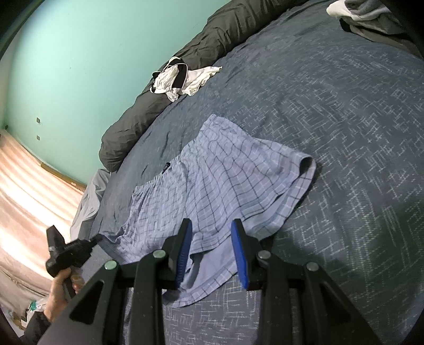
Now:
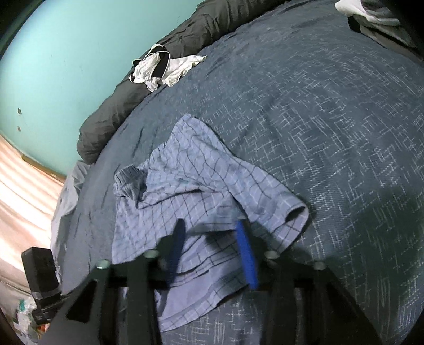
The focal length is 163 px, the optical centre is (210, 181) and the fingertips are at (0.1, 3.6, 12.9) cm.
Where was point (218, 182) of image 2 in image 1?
[244, 159]
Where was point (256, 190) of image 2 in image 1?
[275, 154]
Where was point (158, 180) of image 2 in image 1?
[190, 168]
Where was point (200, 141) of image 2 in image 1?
[227, 132]
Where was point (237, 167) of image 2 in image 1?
[259, 144]
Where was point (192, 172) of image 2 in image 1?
[222, 155]
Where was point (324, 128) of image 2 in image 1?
[322, 111]
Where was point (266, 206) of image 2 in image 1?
[284, 165]
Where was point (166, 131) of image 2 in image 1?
[193, 131]
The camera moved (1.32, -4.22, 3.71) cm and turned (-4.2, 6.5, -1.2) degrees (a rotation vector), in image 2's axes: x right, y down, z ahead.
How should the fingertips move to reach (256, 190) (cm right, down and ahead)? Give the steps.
Match in image 1: (275, 154)
Lens distortion: small
Corrected for the turn = (275, 154) rotated by (4.2, -6.5, 1.2) degrees = (256, 144)
Parallax in y = 144 - 190 = -46 px
Pixels from centre = 144 - 181 = -37 px
Depth = (focal length * move down - pixels from centre * move ahead) / parallax = (163 * (-4.22) - (-37) * 3.71) / (-46) = (-687.86 - (-137.27)) / (-46) = -550.59 / (-46) = 12.0 cm
Right of the camera = (x - centre x) * depth / focal length = (256 - 210) * 12.0 / 163 = 3.4 cm
Down from the camera = (y - centre y) * depth / focal length = (190 - 181) * 12.0 / 163 = 0.7 cm
Offset = (right, down, depth) - fingertips = (3.4, 0.7, 12.0) - (0.1, 3.6, 12.9) = (3.3, -2.9, -0.9) cm
Between the fingers? no
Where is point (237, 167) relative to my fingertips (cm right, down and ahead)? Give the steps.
Match in image 1: (259, 144)
Lens distortion: small
Corrected for the turn = (259, 144) rotated by (4.2, -6.5, 1.2) degrees = (241, 133)
Parallax in y = 133 - 167 = -34 px
Pixels from centre = 133 - 181 = -48 px
Depth = (focal length * move down - pixels from centre * move ahead) / parallax = (163 * (-4.22) - (-48) * 3.71) / (-34) = (-687.86 - (-178.08)) / (-34) = -509.78 / (-34) = 15.0 cm
Right of the camera = (x - centre x) * depth / focal length = (237 - 210) * 15.0 / 163 = 2.5 cm
Down from the camera = (y - centre y) * depth / focal length = (167 - 181) * 15.0 / 163 = -1.3 cm
Offset = (right, down, depth) - fingertips = (2.5, -1.3, 15.0) - (0.1, 3.6, 12.9) = (2.4, -4.9, 2.1) cm
Between the fingers? no
